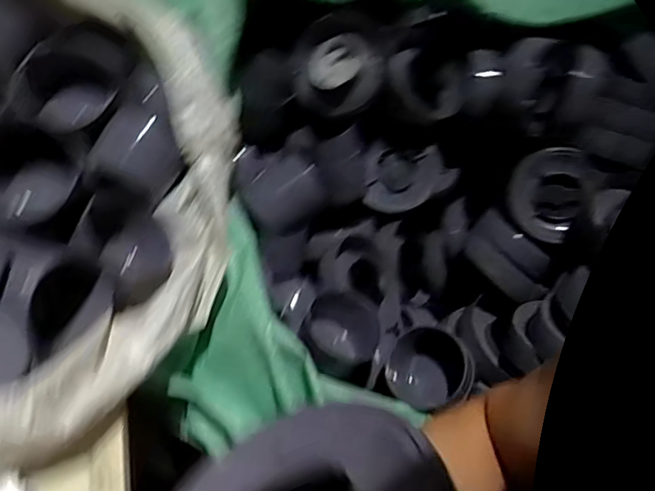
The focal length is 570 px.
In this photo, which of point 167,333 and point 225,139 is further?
point 225,139

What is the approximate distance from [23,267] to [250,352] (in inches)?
10.38

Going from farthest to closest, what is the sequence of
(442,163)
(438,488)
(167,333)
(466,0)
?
(442,163) → (466,0) → (167,333) → (438,488)

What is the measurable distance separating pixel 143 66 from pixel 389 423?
572 mm

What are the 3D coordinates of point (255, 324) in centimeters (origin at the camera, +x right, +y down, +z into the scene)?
(-8.7, 9.6, 69.3)

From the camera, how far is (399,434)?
0.28 metres

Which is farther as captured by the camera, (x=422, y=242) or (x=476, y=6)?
(x=422, y=242)

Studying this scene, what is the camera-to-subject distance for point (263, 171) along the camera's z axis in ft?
3.08

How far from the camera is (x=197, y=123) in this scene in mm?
678

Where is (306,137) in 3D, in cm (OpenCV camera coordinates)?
(-3.4, -17.4, 91.6)

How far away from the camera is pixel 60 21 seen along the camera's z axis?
2.317ft

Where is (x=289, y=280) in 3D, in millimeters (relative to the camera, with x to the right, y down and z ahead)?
(-61, 56, 907)

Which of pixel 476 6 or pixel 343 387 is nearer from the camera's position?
pixel 343 387

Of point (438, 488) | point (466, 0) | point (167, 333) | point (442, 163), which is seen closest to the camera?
point (438, 488)

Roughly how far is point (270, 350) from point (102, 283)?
20.8cm

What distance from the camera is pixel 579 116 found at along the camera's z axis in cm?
85.0

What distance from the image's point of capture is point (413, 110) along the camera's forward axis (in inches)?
36.39

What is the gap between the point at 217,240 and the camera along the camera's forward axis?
67.8 centimetres

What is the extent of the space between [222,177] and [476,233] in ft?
1.41

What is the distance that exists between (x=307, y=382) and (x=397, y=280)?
0.30 m

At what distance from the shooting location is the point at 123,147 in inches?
27.38

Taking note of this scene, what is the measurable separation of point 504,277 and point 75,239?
1.999 ft

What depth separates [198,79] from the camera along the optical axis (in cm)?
69.8
